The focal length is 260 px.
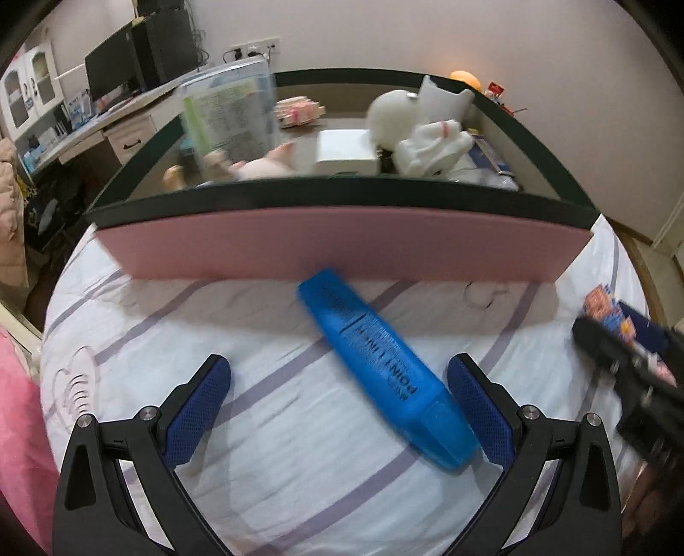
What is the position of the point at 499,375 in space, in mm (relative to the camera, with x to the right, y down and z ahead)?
(75, 43, 98)

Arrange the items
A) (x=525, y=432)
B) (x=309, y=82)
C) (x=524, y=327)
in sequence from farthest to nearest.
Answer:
1. (x=309, y=82)
2. (x=524, y=327)
3. (x=525, y=432)

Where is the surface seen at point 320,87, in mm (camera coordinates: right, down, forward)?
(-17, -211, 230)

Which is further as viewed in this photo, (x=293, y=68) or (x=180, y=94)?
(x=293, y=68)

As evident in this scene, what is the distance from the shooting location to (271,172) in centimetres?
11.9

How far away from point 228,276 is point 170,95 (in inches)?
44.95

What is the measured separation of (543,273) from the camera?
4.52 inches

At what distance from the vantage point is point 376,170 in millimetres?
153

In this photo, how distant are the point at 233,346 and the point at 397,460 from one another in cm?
8.5

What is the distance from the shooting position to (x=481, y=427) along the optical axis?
70 mm

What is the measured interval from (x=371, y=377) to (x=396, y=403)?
1.4cm

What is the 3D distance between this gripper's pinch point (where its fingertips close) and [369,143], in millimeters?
133

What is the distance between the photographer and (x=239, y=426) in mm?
90

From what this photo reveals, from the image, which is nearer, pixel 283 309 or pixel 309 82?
pixel 283 309

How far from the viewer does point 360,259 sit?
0.12 meters

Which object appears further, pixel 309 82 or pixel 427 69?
pixel 427 69

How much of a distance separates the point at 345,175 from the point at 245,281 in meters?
0.08

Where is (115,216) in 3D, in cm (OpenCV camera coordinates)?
(-11.0, -3.2, 9.4)

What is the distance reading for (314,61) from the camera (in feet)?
2.95

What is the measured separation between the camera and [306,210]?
0.09 m

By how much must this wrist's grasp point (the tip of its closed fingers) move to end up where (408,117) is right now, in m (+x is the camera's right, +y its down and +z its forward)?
(0.045, -0.136, 0.006)

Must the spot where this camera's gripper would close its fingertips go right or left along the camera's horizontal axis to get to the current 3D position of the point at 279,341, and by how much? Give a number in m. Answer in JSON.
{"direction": "left", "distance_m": 0.025}

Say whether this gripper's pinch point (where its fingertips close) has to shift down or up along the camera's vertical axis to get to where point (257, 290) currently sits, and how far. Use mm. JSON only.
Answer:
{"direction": "up", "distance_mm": 30}

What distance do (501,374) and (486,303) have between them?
3.8cm

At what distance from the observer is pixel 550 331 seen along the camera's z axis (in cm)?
10.6

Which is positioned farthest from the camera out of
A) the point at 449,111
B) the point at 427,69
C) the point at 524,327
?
the point at 427,69

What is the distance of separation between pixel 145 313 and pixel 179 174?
0.08 metres
